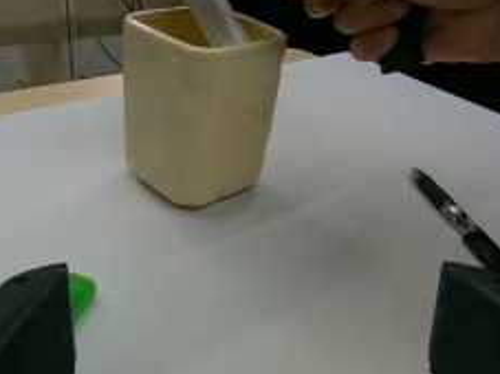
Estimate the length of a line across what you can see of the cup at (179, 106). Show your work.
Real size ≈ 9.9 cm
Edges: (124, 106), (274, 106)
Size in pixels = 274 − 124 = 150 px
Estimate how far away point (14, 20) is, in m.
1.63
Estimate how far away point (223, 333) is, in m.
0.26
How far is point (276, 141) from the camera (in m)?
0.43
